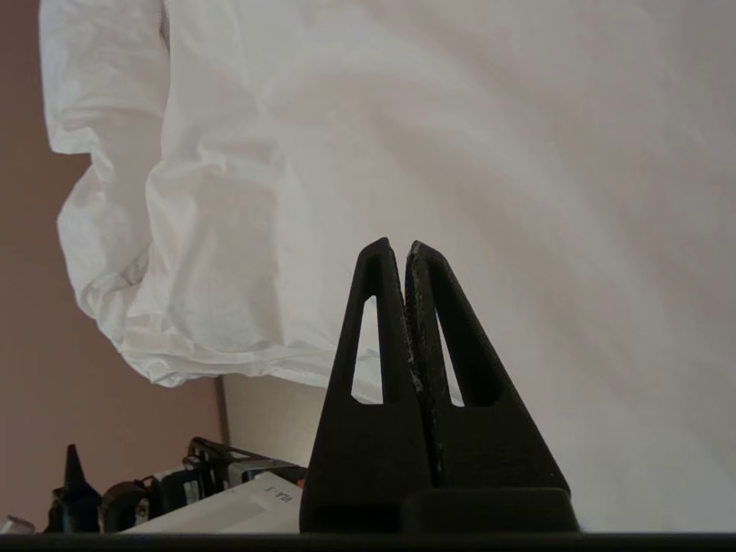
(1) Please tell me the depth of the point at 74,230 as seen from the camera. I need it in millimeters. No need to be exact. Digits only.
Solution: 718
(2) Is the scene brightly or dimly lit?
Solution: The scene is rather dimly lit.
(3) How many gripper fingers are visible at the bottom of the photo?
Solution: Two
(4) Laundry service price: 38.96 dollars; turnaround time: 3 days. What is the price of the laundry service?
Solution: The laundry service costs 38.96 dollars.
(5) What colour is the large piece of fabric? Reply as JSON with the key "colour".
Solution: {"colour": "white"}
